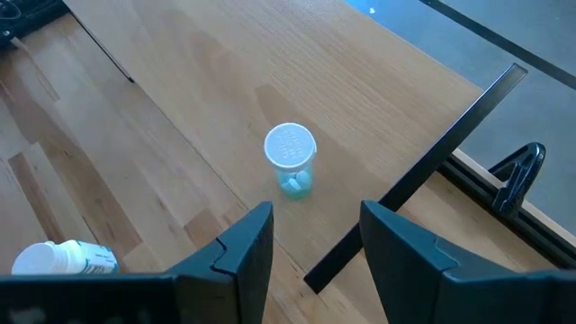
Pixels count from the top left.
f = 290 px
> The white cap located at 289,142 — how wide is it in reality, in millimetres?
26 mm.
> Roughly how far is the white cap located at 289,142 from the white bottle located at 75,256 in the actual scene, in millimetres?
264 mm.
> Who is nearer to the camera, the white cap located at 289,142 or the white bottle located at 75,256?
The white cap.
